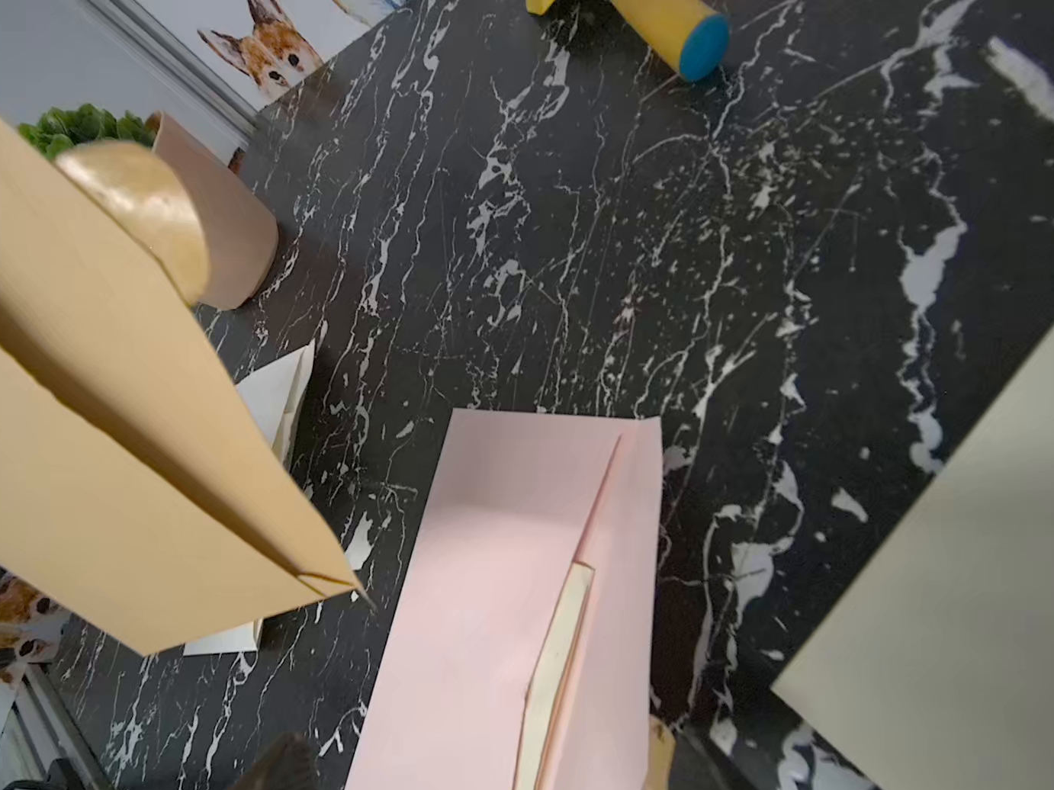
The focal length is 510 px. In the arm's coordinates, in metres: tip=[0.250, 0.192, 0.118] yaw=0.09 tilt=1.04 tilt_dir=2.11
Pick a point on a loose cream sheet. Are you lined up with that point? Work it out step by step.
Loose cream sheet: pixel (1049, 595)
Where the gripper would land if it went straight down: (684, 736)
Offset right in the picture: about 0.098 m
Offset up in the picture: about 0.033 m
Picture right, in the arm's axes = (cos(yaw), sin(yaw)) = (cos(0.09), sin(0.09)) = (0.996, 0.090)
Picture up, in the arm's axes = (-sin(yaw), cos(yaw)) = (-0.090, 0.996)
Move = offset right * picture right + offset up * picture up = 0.098 * (0.996, 0.090) + 0.033 * (-0.090, 0.996) = (0.095, 0.042) m
New position = tip + move = (0.250, 0.192) + (0.095, 0.042) = (0.345, 0.234) m
Distance to move = sqrt(0.095^2 + 0.042^2) = 0.104 m
Lined up (within 0.02 m)? 0.104 >= 0.02, so no
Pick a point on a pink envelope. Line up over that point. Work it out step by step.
Pink envelope: pixel (478, 602)
Where the gripper would land if it went straight down: (684, 736)
Offset right in the picture: about -0.087 m
Offset up in the picture: about 0.050 m
Picture right, in the arm's axes = (cos(yaw), sin(yaw)) = (cos(0.09), sin(0.09)) = (0.996, 0.090)
Picture up, in the arm's axes = (-sin(yaw), cos(yaw)) = (-0.090, 0.996)
Move = offset right * picture right + offset up * picture up = -0.087 * (0.996, 0.090) + 0.050 * (-0.090, 0.996) = (-0.091, 0.042) m
New position = tip + move = (0.250, 0.192) + (-0.091, 0.042) = (0.159, 0.234) m
Distance to move = sqrt((-0.091)^2 + 0.042^2) = 0.100 m
Lined up before moving (within 0.02 m)? 0.100 >= 0.02, so no
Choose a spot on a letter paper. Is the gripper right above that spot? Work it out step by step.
Letter paper: pixel (554, 672)
Where the gripper would land if it went straight down: (684, 736)
Offset right in the picture: about -0.048 m
Offset up in the picture: about 0.020 m
Picture right, in the arm's axes = (cos(yaw), sin(yaw)) = (cos(0.09), sin(0.09)) = (0.996, 0.090)
Picture up, in the arm's axes = (-sin(yaw), cos(yaw)) = (-0.090, 0.996)
Move = offset right * picture right + offset up * picture up = -0.048 * (0.996, 0.090) + 0.020 * (-0.090, 0.996) = (-0.050, 0.016) m
New position = tip + move = (0.250, 0.192) + (-0.050, 0.016) = (0.200, 0.208) m
Distance to move = sqrt((-0.050)^2 + 0.016^2) = 0.052 m
Lined up (within 0.02 m)? 0.052 >= 0.02, so no
